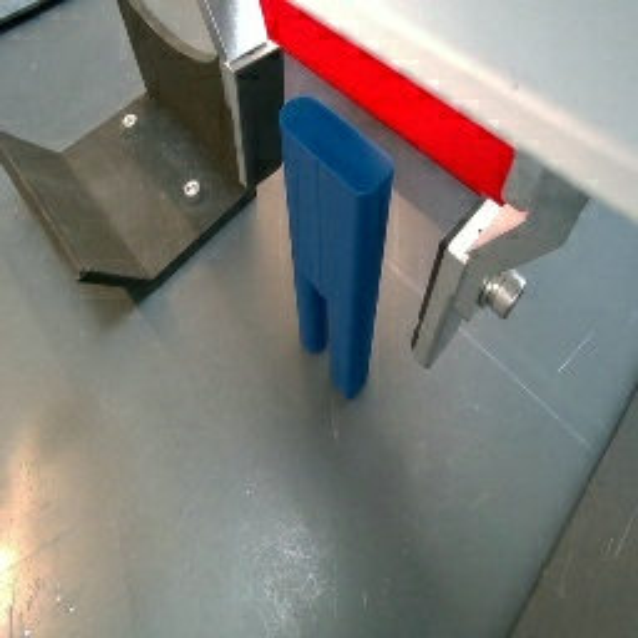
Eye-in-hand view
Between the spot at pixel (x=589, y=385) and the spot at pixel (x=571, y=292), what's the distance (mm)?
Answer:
around 42 millimeters
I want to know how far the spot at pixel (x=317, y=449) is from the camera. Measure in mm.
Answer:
around 180 millimeters
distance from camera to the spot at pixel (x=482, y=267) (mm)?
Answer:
around 99 millimeters
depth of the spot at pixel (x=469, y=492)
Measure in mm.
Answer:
around 169 millimeters
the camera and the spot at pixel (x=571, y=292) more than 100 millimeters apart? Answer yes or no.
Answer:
yes
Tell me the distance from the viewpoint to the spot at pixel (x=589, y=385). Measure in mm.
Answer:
around 187 millimeters
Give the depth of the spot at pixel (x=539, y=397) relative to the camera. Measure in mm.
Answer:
around 185 millimeters
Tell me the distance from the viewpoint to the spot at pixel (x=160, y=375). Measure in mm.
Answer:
around 199 millimeters
